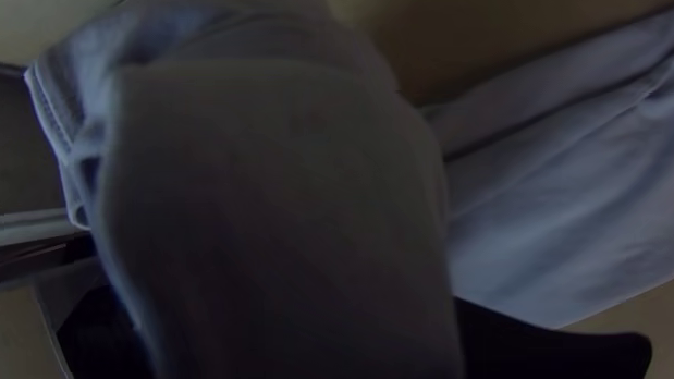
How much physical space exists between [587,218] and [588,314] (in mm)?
75

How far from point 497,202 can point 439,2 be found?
0.508 ft

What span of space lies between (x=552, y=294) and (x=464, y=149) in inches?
4.95

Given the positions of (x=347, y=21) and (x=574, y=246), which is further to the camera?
(x=347, y=21)

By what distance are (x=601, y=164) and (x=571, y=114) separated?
0.140 feet

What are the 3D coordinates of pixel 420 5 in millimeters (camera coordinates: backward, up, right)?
(-257, 140, 62)

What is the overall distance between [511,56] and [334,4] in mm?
142

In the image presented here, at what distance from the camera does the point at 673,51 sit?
0.191 metres

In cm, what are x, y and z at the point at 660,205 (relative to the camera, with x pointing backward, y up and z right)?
(-20.5, -1.3, 24.1)

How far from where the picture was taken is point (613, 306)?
0.219 meters

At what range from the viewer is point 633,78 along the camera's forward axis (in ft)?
0.675

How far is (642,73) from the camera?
0.665 ft

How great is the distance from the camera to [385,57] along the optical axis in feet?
0.871

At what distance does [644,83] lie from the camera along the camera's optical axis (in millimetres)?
203

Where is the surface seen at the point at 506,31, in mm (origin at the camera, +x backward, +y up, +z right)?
(-239, 117, 123)

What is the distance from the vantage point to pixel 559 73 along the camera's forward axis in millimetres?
223

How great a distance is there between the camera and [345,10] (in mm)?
273

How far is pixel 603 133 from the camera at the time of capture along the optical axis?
216 millimetres

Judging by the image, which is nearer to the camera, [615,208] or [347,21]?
[615,208]

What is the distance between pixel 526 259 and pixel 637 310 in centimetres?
11.3

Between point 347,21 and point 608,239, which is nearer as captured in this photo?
point 608,239
